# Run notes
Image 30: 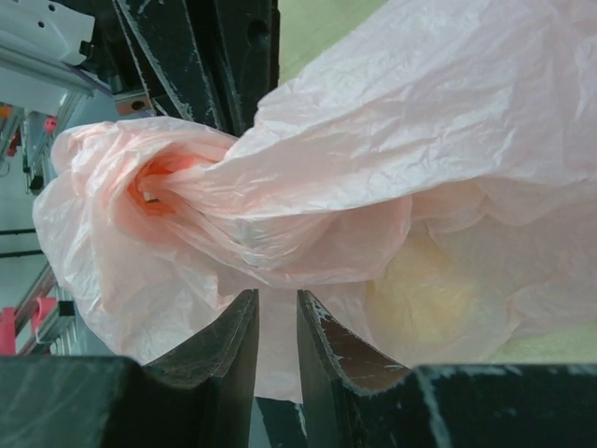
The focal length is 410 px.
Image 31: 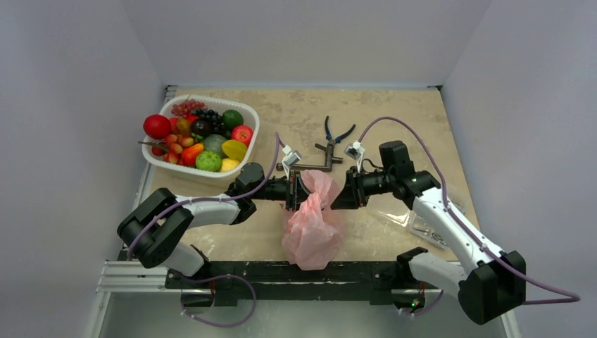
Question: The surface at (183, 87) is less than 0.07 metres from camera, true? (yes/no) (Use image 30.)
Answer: No.

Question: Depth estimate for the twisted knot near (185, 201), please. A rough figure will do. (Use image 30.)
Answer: Roughly 0.14 metres.

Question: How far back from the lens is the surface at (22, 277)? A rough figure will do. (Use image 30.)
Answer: Roughly 2.29 metres.

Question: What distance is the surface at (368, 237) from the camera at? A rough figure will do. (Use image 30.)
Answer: Roughly 0.15 metres.

